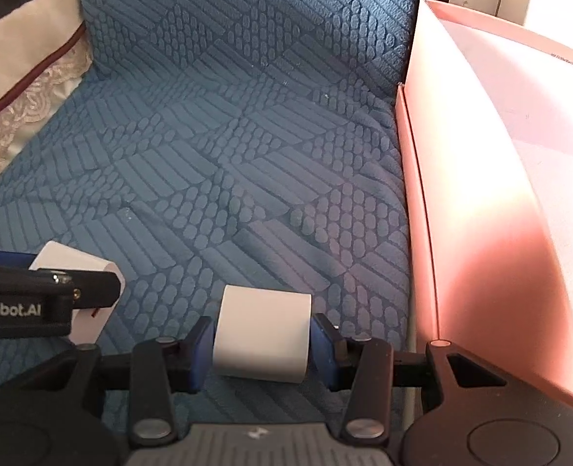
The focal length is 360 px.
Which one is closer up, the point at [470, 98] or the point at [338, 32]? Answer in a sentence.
The point at [470, 98] is nearer the lens.
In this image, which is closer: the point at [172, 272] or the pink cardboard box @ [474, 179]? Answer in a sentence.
It's the pink cardboard box @ [474, 179].
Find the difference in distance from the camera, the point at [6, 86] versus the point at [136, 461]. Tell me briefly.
204 millimeters behind.
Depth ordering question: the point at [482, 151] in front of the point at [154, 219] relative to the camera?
Yep.
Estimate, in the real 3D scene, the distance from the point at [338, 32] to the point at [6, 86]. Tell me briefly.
About 327 millimeters apart.
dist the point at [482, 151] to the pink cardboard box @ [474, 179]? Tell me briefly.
Straight line: 13 millimeters.
